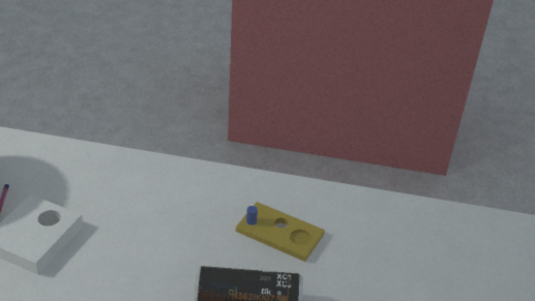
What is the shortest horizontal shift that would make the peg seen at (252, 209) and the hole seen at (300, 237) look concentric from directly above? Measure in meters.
0.074

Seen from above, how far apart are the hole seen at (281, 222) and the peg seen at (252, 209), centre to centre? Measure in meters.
0.043

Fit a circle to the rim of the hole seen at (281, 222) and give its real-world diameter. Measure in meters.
0.020

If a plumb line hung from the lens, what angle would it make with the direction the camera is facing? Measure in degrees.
51

